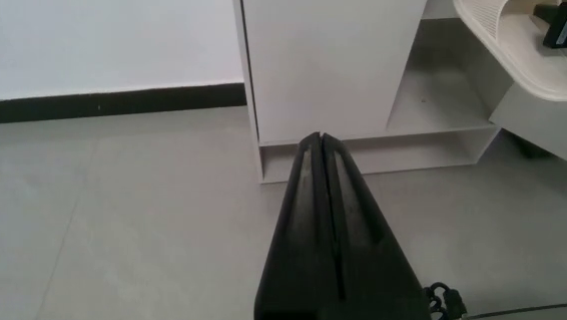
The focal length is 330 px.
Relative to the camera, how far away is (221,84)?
886 mm

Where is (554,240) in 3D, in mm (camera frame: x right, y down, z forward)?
(615, 182, 716)

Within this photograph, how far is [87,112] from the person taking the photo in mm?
915

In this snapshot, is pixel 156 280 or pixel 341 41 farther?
pixel 156 280

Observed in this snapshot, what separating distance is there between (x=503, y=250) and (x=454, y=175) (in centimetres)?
20.4

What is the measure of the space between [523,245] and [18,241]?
1.118 m

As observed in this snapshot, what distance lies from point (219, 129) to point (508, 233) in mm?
748

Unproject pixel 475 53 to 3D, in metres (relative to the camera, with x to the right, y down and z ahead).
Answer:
(0.450, -0.250, 0.748)

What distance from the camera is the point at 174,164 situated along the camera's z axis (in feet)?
2.743

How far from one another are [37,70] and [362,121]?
79.3cm

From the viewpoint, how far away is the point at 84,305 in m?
0.653

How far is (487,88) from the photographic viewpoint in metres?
0.717

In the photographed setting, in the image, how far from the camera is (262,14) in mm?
463

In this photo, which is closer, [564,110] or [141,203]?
[564,110]

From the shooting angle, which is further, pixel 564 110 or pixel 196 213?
pixel 196 213

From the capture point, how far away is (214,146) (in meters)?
0.862

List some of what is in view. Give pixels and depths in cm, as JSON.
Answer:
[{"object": "white slippers", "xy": [517, 34], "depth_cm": 39.6}]

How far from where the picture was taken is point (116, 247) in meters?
0.720
